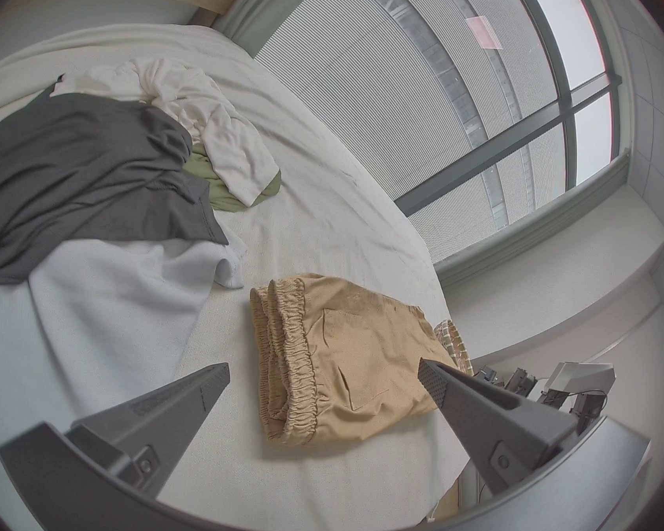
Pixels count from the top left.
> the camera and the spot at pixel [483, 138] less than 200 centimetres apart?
yep
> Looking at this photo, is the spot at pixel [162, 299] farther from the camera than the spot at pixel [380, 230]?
nope
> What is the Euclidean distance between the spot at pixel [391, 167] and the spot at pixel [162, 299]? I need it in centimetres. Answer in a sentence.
Taking depth into account, the spot at pixel [391, 167] and the spot at pixel [162, 299] are 143.4 centimetres apart.
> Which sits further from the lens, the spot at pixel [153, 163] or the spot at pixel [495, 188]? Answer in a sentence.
In terms of distance to the camera, between the spot at pixel [495, 188] and the spot at pixel [153, 163] the larger belongs to the spot at pixel [495, 188].
